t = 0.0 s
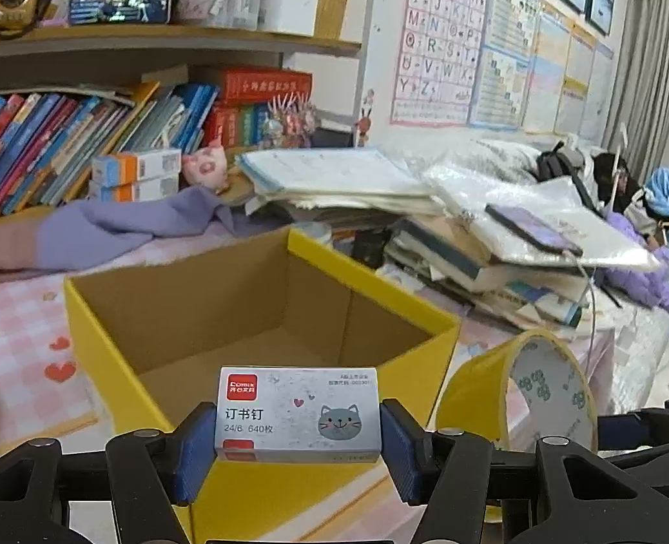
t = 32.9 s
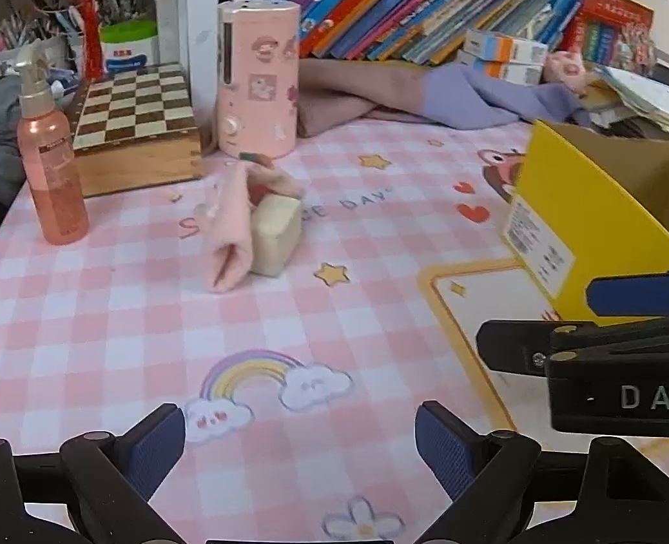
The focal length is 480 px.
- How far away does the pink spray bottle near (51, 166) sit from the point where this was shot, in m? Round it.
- Close to 0.31 meters.
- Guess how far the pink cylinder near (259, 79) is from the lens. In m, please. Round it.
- The camera is 0.43 meters from the pink cylinder near (259, 79).
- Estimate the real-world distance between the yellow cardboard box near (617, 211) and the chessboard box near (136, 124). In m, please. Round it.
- approx 0.43 meters
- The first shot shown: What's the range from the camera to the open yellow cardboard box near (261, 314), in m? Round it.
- It's roughly 0.51 meters from the lens.
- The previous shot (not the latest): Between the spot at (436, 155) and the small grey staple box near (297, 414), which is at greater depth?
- The spot at (436, 155) is the farther one.
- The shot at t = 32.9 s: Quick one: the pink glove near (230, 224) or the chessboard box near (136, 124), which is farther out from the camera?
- The chessboard box sits farther back.
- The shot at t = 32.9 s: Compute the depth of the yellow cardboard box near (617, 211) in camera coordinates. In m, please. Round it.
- It's roughly 0.28 meters from the lens.
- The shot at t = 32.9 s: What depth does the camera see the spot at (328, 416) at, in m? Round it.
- It's roughly 0.26 meters from the lens.
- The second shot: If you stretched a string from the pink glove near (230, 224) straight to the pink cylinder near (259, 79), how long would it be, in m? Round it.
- Roughly 0.20 meters in a straight line.
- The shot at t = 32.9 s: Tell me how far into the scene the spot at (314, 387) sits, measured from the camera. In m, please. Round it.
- Looks like 0.28 meters.
